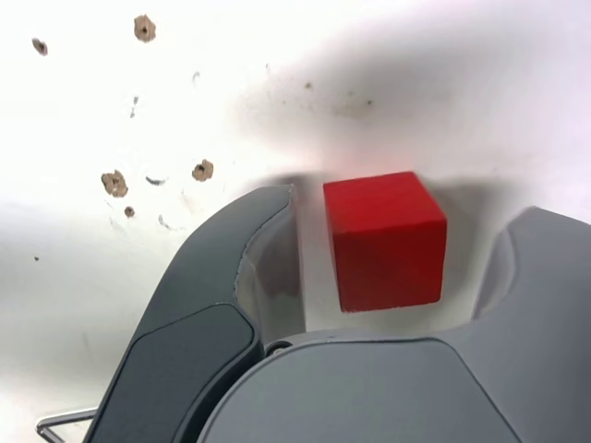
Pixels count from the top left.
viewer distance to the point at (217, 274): 8.3cm
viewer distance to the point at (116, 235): 17.0cm
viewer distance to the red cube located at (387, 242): 12.5cm
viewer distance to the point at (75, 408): 24.8cm
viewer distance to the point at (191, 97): 13.6cm
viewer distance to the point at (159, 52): 12.8cm
